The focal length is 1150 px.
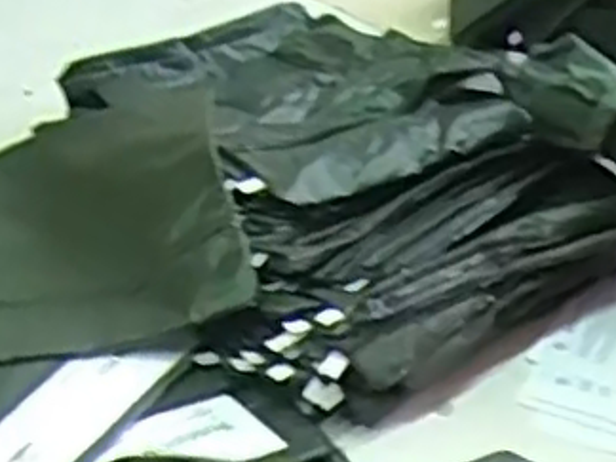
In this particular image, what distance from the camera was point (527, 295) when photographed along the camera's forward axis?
77.3 centimetres

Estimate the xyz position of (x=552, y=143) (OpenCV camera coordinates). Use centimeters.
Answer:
(16.9, -6.1, 80.7)

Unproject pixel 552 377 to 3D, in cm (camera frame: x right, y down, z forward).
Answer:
(15.6, 9.4, 74.7)

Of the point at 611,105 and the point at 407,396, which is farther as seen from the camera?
the point at 611,105

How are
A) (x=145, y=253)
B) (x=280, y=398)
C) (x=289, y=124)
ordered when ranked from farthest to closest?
(x=289, y=124)
(x=145, y=253)
(x=280, y=398)

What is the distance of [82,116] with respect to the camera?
0.941 m

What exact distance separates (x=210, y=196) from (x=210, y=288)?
0.252ft

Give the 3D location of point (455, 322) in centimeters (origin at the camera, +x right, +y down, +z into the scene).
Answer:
(9.1, 5.6, 71.9)

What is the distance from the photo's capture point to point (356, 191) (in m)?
0.809

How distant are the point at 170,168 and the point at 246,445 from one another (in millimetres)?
240

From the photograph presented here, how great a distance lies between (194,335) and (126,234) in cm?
10.9

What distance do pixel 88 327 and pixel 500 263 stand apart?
0.267m

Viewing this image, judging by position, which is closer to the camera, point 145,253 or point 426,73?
point 145,253

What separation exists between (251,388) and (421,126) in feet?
0.887

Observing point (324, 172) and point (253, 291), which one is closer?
point (253, 291)

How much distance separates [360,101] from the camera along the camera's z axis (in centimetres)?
90.8

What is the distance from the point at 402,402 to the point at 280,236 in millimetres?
132

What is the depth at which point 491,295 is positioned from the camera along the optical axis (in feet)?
2.472

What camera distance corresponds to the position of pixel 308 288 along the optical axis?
717 mm

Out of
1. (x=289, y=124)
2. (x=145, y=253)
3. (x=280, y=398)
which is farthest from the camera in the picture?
(x=289, y=124)

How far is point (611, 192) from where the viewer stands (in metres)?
0.819

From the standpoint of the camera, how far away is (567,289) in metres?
0.795

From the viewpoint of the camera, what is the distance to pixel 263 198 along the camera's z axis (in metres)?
0.760
